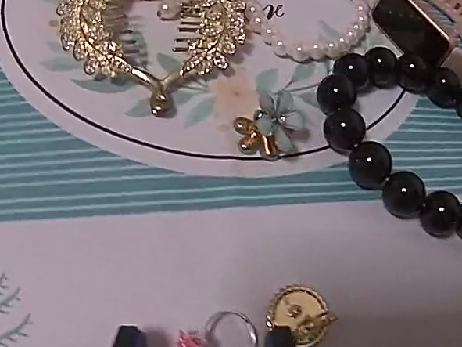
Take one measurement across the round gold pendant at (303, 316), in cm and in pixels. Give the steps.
Physical size ~ 1.9 cm
Edges: (274, 296), (326, 333)
Size in pixels = sqrt((326 - 274)**2 + (333 - 296)**2) = 64 px
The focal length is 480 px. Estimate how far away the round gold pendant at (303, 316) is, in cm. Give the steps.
Distance = focal length * physical size / size in pixels = 480 * 1.9 / 64 = 14.2 cm
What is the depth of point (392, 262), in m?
0.152
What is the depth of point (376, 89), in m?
0.185
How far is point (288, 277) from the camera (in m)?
0.145
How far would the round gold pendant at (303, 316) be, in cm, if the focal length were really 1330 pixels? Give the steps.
Distance = focal length * physical size / size in pixels = 1330 * 1.9 / 64 = 39.5 cm
